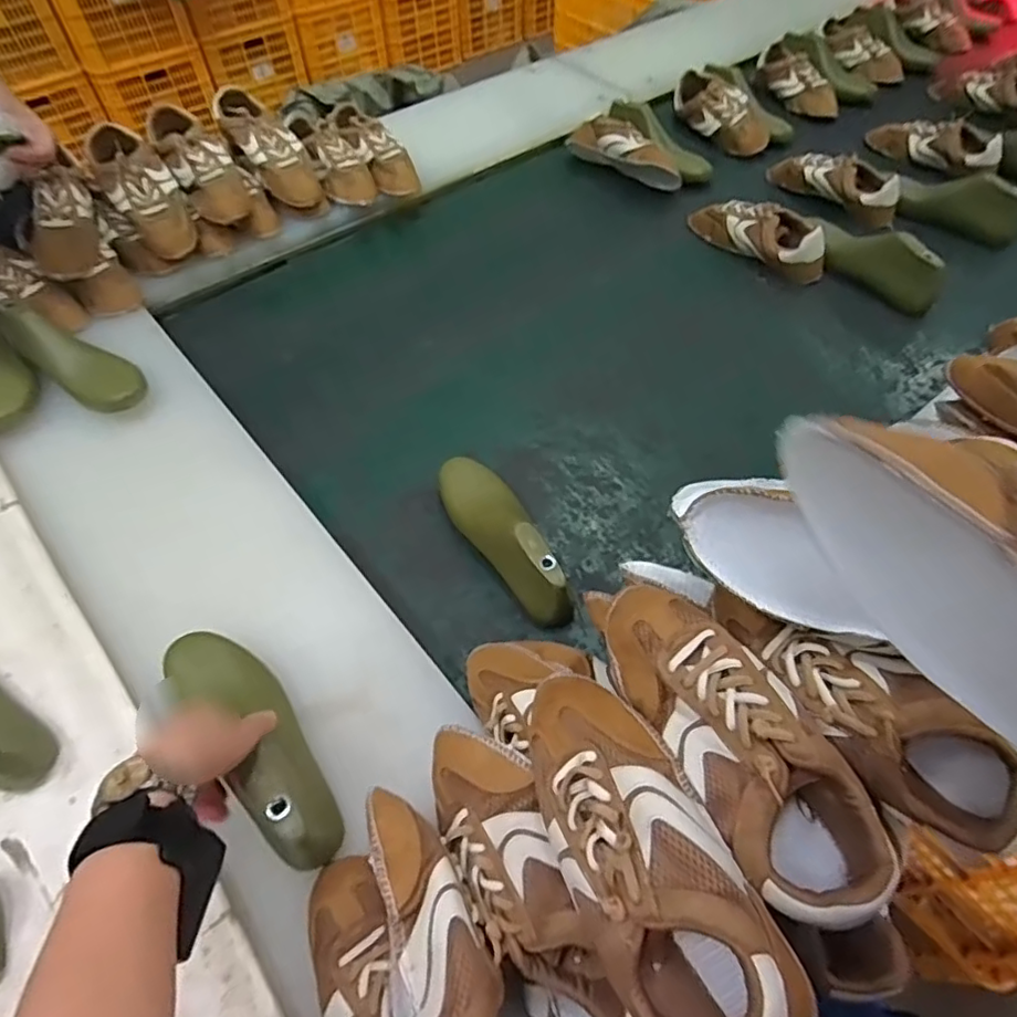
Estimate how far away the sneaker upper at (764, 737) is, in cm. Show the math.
Endpoints: (634, 583), (867, 922)
True size ≈ 25.8 cm
Apparent size = √((867 - 634)² + (922 - 583)²) = 411 px
Focal length ≈ 640 px
Distance = focal length × true size / apparent size = 640 × 25.8 / 411 = 40.2 cm
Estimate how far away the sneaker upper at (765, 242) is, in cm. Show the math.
Endpoints: (690, 214), (822, 275)
True size ≈ 23.4 cm
Apparent size = √((822 - 690)² + (275 - 214)²) = 145 px
Distance = focal length × true size / apparent size = 640 × 23.4 / 145 = 103.3 cm
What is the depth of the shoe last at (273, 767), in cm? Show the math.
Endpoints: (186, 633), (330, 862)
True size ≈ 22.4 cm
Apparent size = √((330 - 186)² + (862 - 633)²) = 271 px
Distance = focal length × true size / apparent size = 640 × 22.4 / 271 = 52.9 cm
